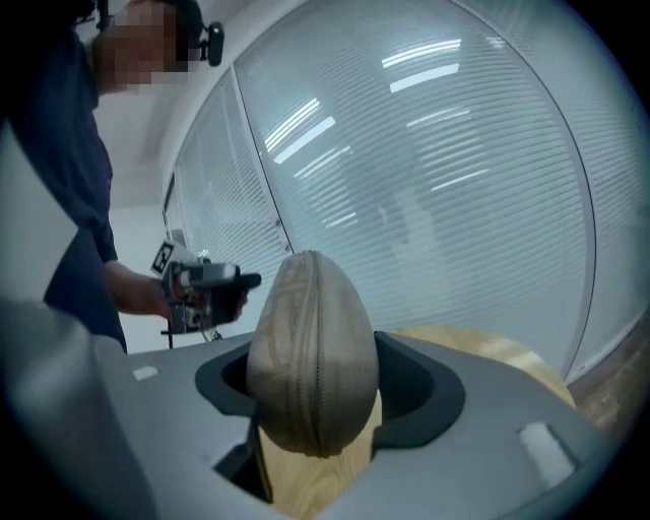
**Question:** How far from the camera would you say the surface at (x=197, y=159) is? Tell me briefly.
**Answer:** From the viewpoint of this photo, the surface at (x=197, y=159) is 0.841 metres away.

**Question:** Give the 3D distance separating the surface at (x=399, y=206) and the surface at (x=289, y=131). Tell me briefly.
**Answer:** The surface at (x=399, y=206) and the surface at (x=289, y=131) are 0.484 metres apart.

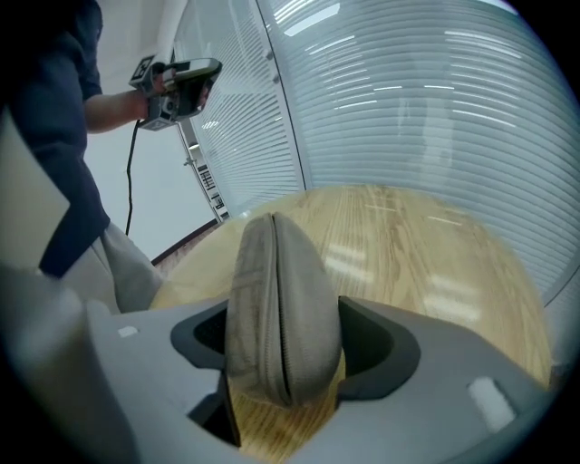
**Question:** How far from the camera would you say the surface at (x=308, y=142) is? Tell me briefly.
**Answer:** From the viewpoint of this photo, the surface at (x=308, y=142) is 0.424 metres away.

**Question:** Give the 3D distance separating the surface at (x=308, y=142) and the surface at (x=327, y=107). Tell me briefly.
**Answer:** The surface at (x=308, y=142) and the surface at (x=327, y=107) are 0.133 metres apart.

